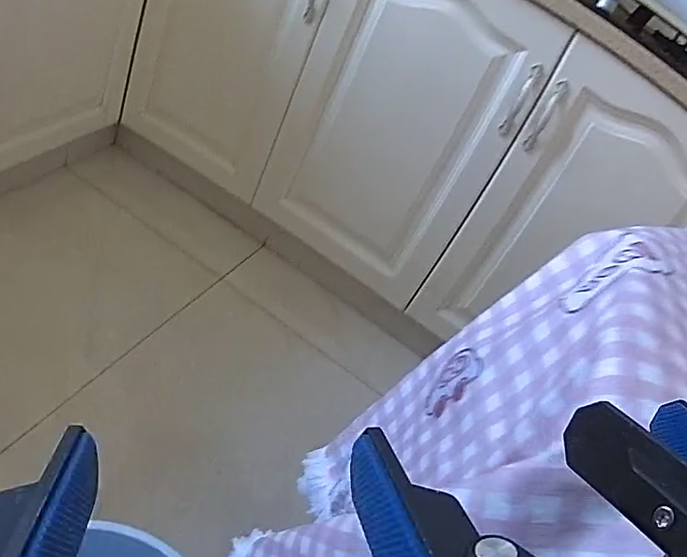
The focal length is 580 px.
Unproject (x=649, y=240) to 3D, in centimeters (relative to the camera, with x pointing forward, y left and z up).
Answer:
(36.6, -21.7, 2.7)

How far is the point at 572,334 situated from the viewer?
1.059 ft

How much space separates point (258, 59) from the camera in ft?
3.576

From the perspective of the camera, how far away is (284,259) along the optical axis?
4.323 ft

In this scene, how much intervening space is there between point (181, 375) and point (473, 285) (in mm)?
581

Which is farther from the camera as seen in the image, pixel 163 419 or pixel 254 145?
pixel 254 145

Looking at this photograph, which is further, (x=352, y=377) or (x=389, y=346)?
(x=389, y=346)

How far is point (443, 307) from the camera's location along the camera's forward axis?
1.186m

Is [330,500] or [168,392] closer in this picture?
[330,500]

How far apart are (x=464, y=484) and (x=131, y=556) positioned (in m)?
0.426

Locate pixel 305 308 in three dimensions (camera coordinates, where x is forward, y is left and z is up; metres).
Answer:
(1.238, 0.081, -0.063)

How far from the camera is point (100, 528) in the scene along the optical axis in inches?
19.42

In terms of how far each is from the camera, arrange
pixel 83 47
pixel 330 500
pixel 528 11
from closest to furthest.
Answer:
1. pixel 330 500
2. pixel 528 11
3. pixel 83 47

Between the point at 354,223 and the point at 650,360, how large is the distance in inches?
37.49

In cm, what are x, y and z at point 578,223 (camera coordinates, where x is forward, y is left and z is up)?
(97.2, -42.2, 9.7)

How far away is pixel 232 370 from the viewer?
104.3 centimetres

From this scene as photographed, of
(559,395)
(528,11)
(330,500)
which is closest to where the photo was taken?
(559,395)

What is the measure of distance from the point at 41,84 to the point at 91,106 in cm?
19.0

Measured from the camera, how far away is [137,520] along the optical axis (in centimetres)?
76.5

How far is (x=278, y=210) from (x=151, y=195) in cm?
30.7

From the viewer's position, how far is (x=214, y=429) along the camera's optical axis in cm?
93.8

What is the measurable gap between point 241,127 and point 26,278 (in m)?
0.541

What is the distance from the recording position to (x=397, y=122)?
1.037 metres
